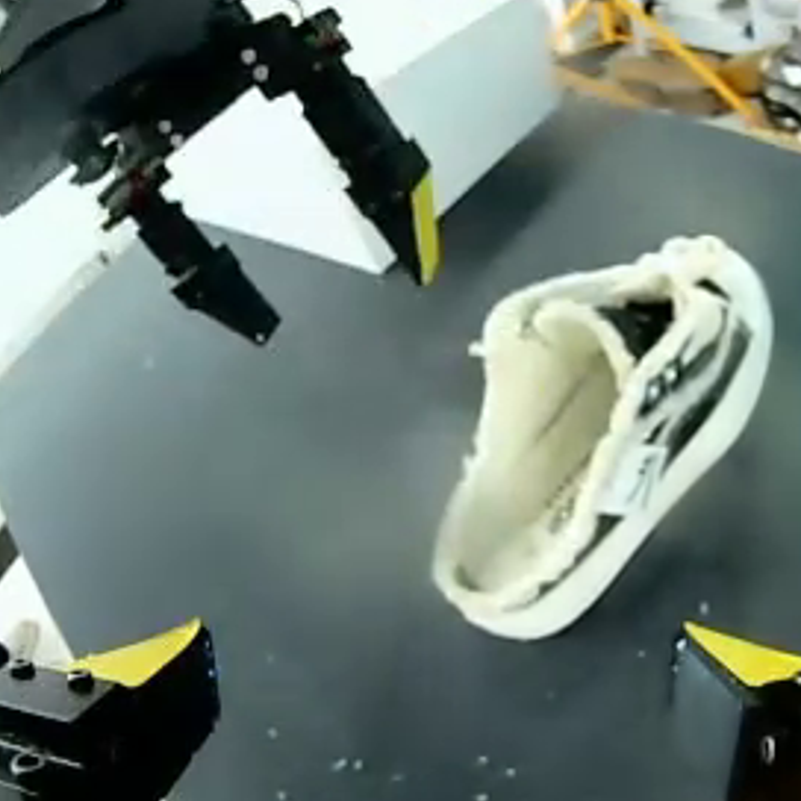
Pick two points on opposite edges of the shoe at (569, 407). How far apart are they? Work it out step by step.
True size ~ 12.5 cm
Endpoints: (484, 333), (675, 500)
Size in the image = sqrt((675 - 484)**2 + (500 - 333)**2) = 254 px
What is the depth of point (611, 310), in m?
0.304
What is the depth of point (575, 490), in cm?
30.9
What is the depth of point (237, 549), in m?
0.379
